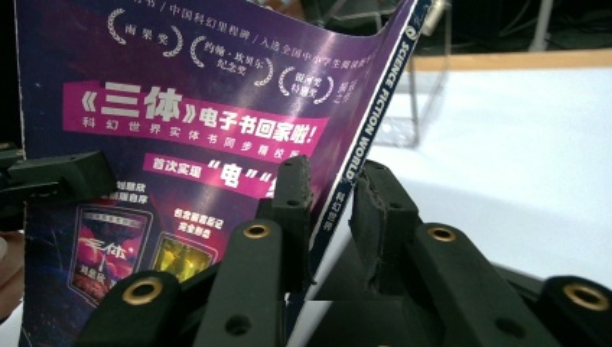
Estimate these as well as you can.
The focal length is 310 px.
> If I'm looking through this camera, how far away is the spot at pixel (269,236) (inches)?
About 2.7 inches
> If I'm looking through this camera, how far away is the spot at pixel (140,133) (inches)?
About 6.3 inches
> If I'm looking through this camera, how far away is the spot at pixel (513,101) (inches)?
About 12.4 inches
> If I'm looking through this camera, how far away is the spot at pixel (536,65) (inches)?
About 14.2 inches
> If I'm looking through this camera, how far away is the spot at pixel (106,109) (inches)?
About 6.0 inches
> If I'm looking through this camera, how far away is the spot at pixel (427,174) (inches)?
About 10.9 inches
